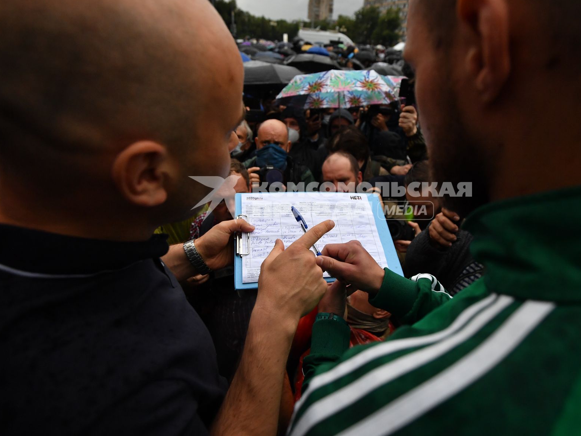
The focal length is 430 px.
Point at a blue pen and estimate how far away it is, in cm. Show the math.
Position in the image: (302, 226)
Opposite edges: (292, 206), (319, 255)
Size in pixels = √((319 − 292)² + (255 − 206)²) = 56 px
True size ≈ 13.2 cm
Depth = focal length × true size / size in pixels = 430 × 13.2 / 56 = 101.4 cm
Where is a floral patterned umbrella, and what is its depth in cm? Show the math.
Position in the image: (340, 88)
Opposite edges: (277, 95), (395, 88)
Size in pixels = √((395 − 277)² + (95 − 88)²) = 118 px
True size ≈ 80.1 cm
Depth = focal length × true size / size in pixels = 430 × 80.1 / 118 = 291.9 cm
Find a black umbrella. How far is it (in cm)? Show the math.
Position in the image: (268, 73)
Opposite edges: (245, 73), (301, 73)
Size in pixels = 301 − 245 = 56 px
True size ≈ 54.4 cm
Depth = focal length × true size / size in pixels = 430 × 54.4 / 56 = 417.7 cm
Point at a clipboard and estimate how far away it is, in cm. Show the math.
Position in the image: (377, 218)
Opposite edges: (236, 244), (390, 235)
Size in pixels = √((390 − 236)² + (244 − 235)²) = 154 px
True size ≈ 35.2 cm
Depth = focal length × true size / size in pixels = 430 × 35.2 / 154 = 98.3 cm
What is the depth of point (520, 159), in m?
0.47
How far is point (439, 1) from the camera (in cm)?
49.7
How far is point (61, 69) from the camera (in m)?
0.46
